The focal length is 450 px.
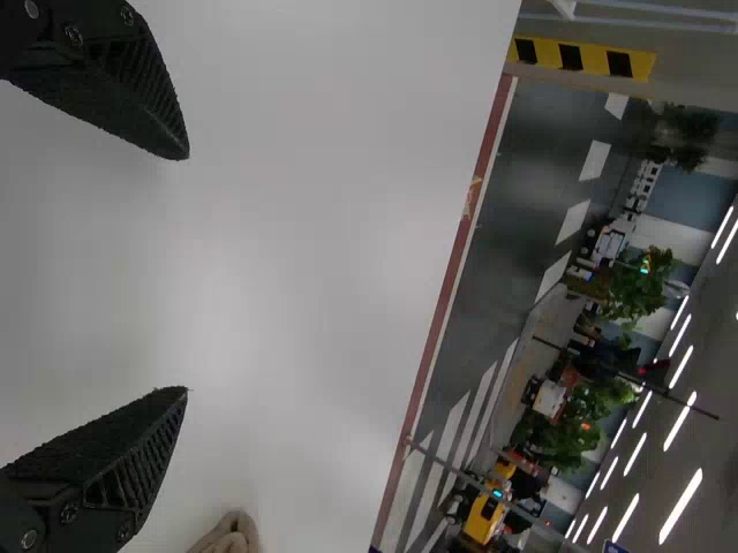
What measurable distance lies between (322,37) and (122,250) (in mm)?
177

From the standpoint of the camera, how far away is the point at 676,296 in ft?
36.716

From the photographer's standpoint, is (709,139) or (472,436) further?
(709,139)

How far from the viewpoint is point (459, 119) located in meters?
0.485

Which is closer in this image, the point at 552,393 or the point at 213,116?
the point at 213,116

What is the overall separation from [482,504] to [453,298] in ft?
15.818

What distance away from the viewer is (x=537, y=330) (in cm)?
757.2

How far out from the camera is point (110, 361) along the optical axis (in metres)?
0.247

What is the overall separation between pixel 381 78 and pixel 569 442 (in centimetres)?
1171.7

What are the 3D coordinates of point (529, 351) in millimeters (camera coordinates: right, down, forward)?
(2767, 1371, 7737)

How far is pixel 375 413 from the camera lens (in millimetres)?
605

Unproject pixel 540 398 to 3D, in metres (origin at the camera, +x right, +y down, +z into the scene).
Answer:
(3.418, 2.509, 8.964)

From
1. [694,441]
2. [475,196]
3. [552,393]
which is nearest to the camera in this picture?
[475,196]

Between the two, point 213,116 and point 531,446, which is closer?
point 213,116

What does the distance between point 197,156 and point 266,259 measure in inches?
3.84

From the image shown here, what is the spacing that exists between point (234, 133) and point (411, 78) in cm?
18.9

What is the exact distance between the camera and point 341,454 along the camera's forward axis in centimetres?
56.6

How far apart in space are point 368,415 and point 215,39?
18.80 inches

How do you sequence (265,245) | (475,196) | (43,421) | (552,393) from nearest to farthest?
(43,421) → (265,245) → (475,196) → (552,393)

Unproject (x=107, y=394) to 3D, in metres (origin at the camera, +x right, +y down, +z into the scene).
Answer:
(-0.147, 0.069, 0.254)

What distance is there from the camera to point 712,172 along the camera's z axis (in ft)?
39.608

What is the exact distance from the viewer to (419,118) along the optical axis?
0.419 metres

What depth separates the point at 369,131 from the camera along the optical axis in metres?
0.365
